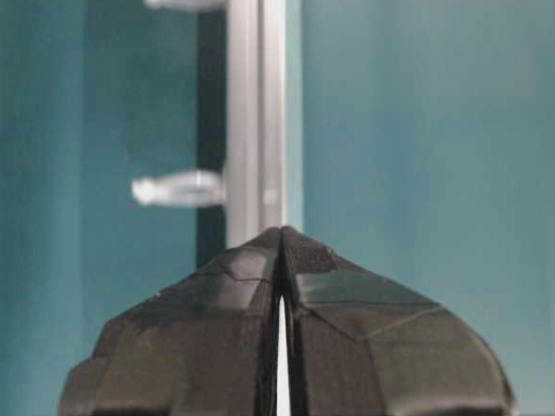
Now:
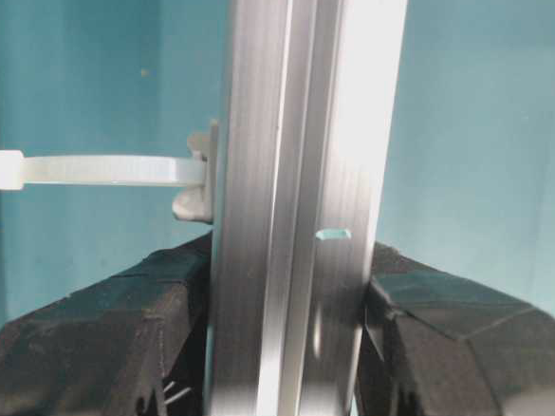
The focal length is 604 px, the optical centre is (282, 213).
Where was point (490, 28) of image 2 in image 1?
[456, 77]
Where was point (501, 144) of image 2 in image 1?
[488, 194]
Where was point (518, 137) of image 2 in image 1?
[504, 185]
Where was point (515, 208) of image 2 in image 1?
[515, 262]
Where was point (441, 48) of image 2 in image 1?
[410, 101]
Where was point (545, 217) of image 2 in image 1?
[550, 270]
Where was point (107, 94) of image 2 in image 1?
[69, 169]
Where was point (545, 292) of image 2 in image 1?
out of view
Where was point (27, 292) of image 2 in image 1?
out of view
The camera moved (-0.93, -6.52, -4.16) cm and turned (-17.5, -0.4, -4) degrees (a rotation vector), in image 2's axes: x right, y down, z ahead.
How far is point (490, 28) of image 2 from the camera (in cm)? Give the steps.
Match in image 1: (456, 77)
Lens distortion: small
With the camera's turn undone = (456, 77) rotated by (17.5, 0.4, 4) degrees = (500, -124)
Shift in y = -124 - 28 = -152 px
Pixels from centre = -124 - 213 = -337 px
Depth = (focal length × move down - pixels from centre × move ahead) / shift = (604 × (-6.52) - (-337) × (-4.16)) / (-152) = (-3938.08 - 1401.92) / (-152) = -5340 / (-152) = 35.1 cm
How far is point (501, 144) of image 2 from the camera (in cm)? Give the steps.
Match in image 1: (488, 194)
Lens distortion: small
With the camera's turn undone = (488, 194) rotated by (17.5, 0.4, 4) degrees = (512, 17)
Shift in y = 17 - 144 = -127 px
Pixels from centre = 17 - 213 = -196 px
Depth = (focal length × move down - pixels from centre × move ahead) / shift = (604 × (-6.52) - (-196) × (-4.16)) / (-127) = (-3938.08 - 815.36) / (-127) = -4753.44 / (-127) = 37.4 cm
